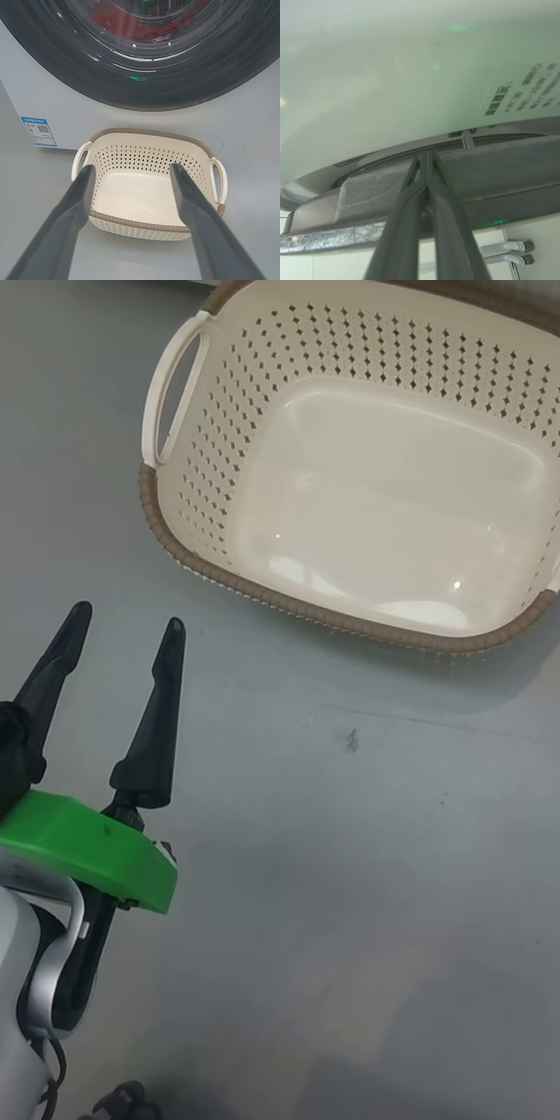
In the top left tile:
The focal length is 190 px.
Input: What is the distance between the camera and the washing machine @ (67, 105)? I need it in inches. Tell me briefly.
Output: From where the picture was taken, the washing machine @ (67, 105) is about 16.5 in away.
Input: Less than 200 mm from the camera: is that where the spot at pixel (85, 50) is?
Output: no
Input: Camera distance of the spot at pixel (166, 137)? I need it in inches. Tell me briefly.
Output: The depth of the spot at pixel (166, 137) is 17.6 in.
